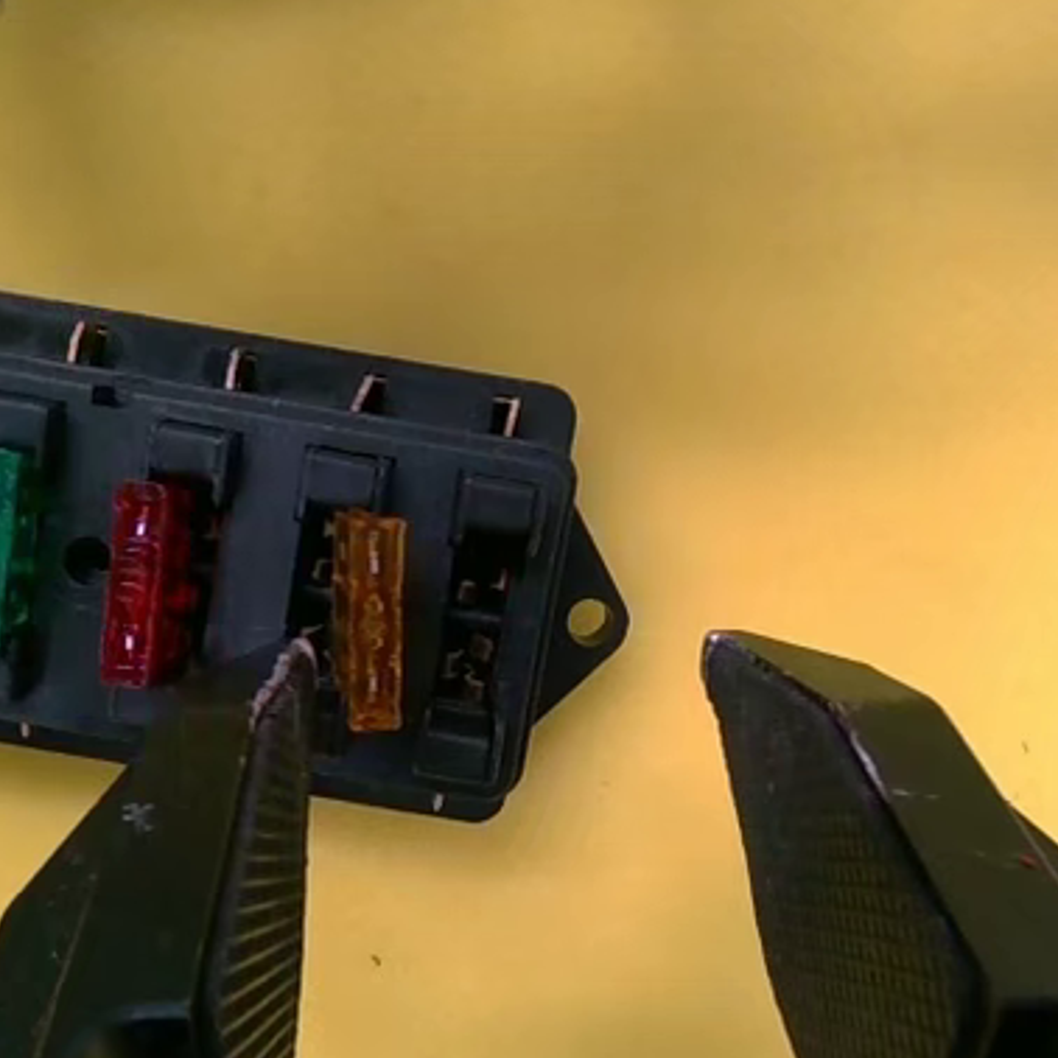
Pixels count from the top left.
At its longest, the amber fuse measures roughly 2.3 centimetres.
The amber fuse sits 11.1 centimetres from the camera.
